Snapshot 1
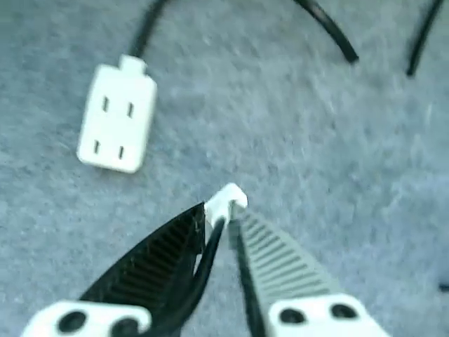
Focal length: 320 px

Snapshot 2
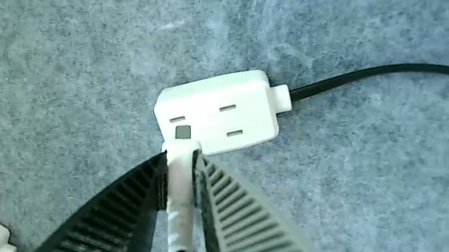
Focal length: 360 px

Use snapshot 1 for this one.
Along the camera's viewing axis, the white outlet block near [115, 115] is 15.4 cm out.
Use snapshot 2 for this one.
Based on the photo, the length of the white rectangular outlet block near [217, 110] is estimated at 5.7 cm.
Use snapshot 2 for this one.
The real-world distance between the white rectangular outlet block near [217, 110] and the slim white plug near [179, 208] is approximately 4.3 cm.
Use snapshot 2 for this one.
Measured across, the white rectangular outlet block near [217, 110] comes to 3.3 cm.
